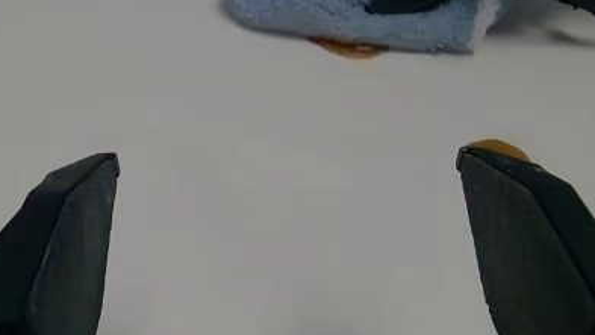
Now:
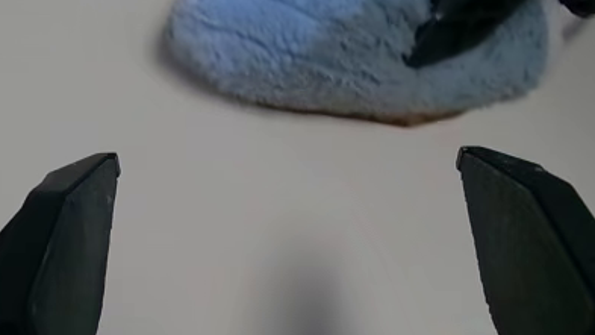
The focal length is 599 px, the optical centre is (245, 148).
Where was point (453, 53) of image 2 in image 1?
moved
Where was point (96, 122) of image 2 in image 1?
[315, 334]
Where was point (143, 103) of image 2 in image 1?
[357, 315]
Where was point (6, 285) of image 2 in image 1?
on the gripper
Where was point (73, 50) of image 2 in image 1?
[293, 260]
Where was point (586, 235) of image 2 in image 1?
on the gripper
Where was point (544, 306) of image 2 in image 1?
on the gripper
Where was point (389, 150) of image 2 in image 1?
out of view
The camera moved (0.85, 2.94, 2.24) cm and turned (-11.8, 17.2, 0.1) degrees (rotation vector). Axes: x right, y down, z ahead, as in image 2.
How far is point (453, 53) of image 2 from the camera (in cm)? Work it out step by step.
Same point in image 1: it moved, so can't triangulate
Depth ≈ 22.6 cm
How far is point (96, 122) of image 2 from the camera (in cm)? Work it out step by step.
Same point in image 1: (315, 334)
Lens distortion: small
Corrected for the turn = (315, 334) rotated by (11.8, -17.2, -0.1) degrees = (134, 206)
Shift in y = 206 − 122 = 84 px
Pixels from centre = 206 − 148 = 58 px
Depth = (focal length × move down − pixels from centre × move ahead) ÷ shift = (599 × 2.94 − 58 × 2.24) ÷ 84 = (1761.06 − 129.92) ÷ 84 = 1631.14 ÷ 84 = 19.4 cm
